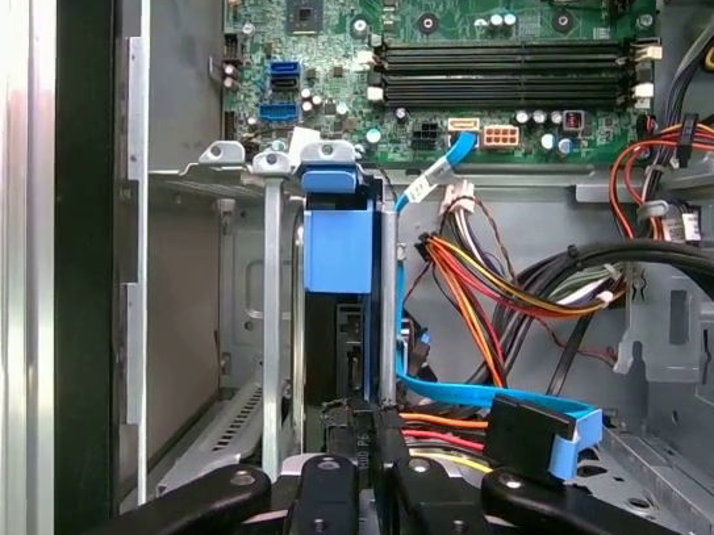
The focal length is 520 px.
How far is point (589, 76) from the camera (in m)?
0.291
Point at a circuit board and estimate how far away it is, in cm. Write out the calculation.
Location: (308, 9)
Opposite edges: (226, 38), (651, 38)
Size in the image = 651 - 226 = 425 px
Physical size ≈ 24.4 cm
Distance from the camera = focal length * physical size / size in the image = 520 * 24.4 / 425 = 29.9 cm
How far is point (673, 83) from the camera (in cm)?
28.4
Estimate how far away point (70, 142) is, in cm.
15.9
